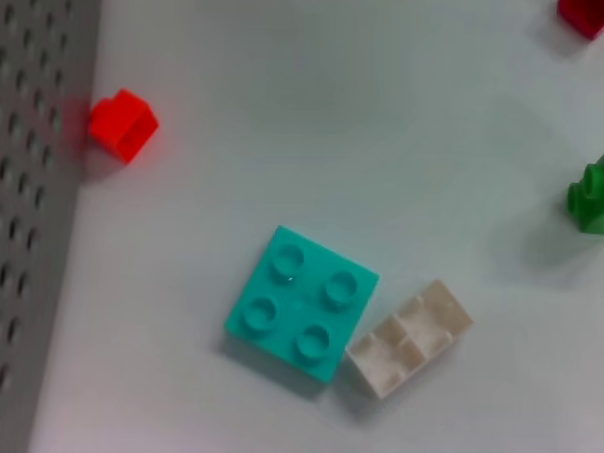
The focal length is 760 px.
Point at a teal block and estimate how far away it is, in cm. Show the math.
Pixel: (300, 305)
Edge pixels: (276, 355), (328, 250)
Size in the image = √((328 - 276)² + (355 - 250)²) = 117 px
Physical size ≈ 3.0 cm
Depth = focal length · physical size / size in the image = 760 · 3.0 / 117 = 19.5 cm
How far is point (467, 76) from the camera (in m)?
0.231
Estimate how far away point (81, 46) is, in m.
0.205
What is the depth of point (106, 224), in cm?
21.3
